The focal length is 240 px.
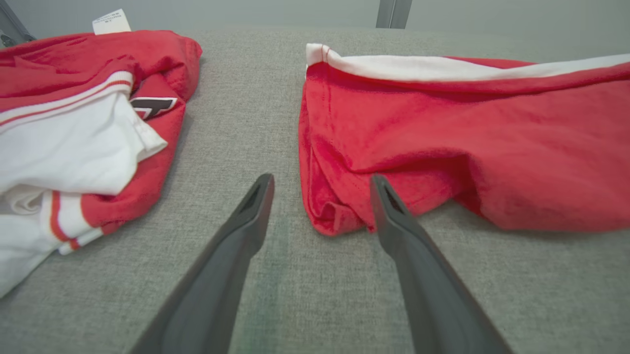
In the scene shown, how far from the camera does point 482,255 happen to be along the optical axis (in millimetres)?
111

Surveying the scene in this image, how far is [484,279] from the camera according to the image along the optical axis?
0.346 feet

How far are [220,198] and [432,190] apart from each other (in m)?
0.112

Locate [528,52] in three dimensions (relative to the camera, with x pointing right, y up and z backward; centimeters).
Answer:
(22.9, 12.5, -24.7)

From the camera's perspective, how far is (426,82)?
0.165 meters

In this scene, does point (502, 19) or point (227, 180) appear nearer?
point (227, 180)

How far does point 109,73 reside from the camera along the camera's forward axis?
0.463 ft

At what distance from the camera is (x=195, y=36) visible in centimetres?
27.3

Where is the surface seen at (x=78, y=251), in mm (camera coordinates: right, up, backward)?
(-119, -42, -114)

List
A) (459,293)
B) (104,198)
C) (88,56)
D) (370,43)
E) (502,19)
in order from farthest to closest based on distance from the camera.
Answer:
(502,19) > (370,43) > (88,56) > (104,198) > (459,293)

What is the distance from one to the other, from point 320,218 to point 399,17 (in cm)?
61.8

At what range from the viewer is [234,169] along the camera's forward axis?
0.143 meters

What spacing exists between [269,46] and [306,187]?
0.183m

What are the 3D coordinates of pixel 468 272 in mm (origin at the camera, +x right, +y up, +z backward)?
(70, -48, -107)

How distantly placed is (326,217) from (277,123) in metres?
0.081

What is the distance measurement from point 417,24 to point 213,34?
50.4cm

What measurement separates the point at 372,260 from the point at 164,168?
0.120 meters

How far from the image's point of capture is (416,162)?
0.408 feet

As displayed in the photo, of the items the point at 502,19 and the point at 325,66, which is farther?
the point at 502,19

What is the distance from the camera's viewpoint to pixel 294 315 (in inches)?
3.88

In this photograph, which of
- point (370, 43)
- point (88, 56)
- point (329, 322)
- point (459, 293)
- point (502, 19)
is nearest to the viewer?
point (459, 293)

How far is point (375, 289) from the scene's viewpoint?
10.4 centimetres

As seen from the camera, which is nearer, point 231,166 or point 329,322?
point 329,322
